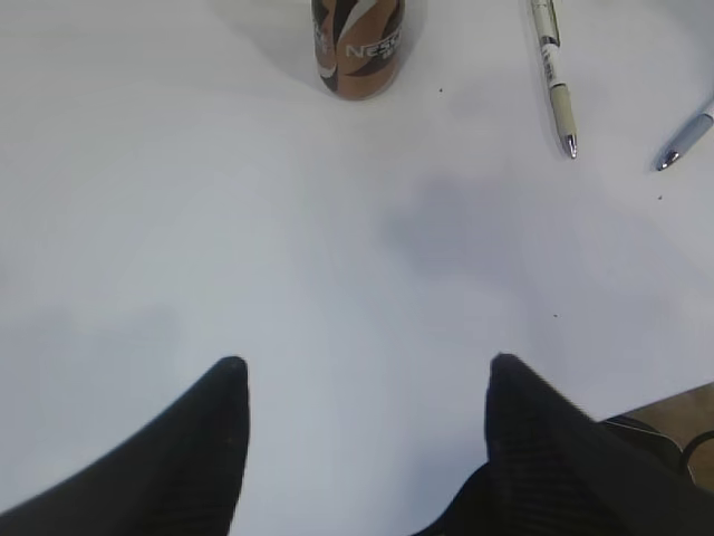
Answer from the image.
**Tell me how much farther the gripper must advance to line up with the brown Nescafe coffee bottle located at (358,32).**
9.3 inches from the fingertips.

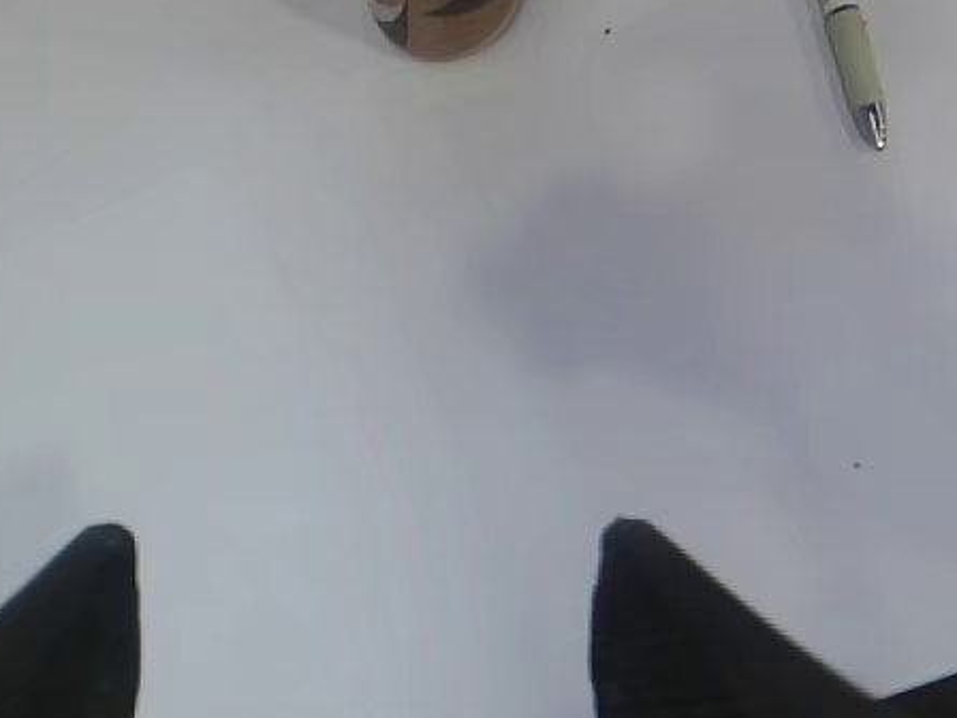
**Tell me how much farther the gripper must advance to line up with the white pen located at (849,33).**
11.7 inches from the fingertips.

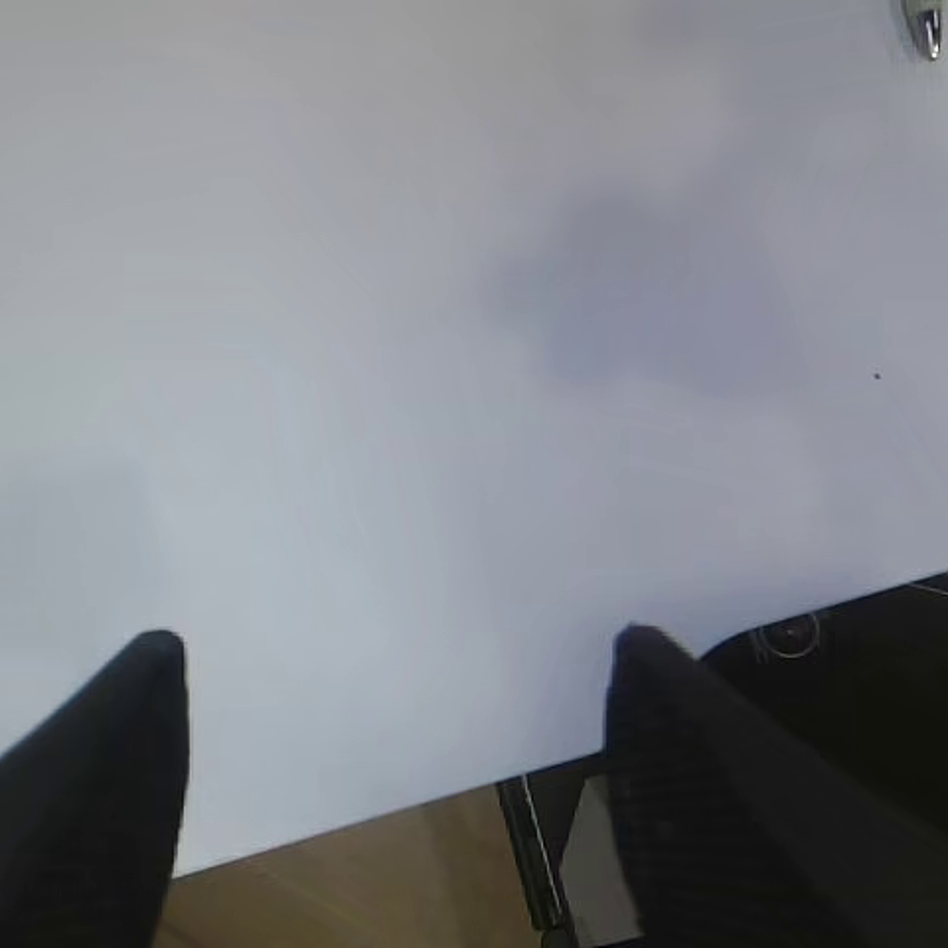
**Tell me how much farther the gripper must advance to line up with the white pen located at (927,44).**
10.7 inches from the fingertips.

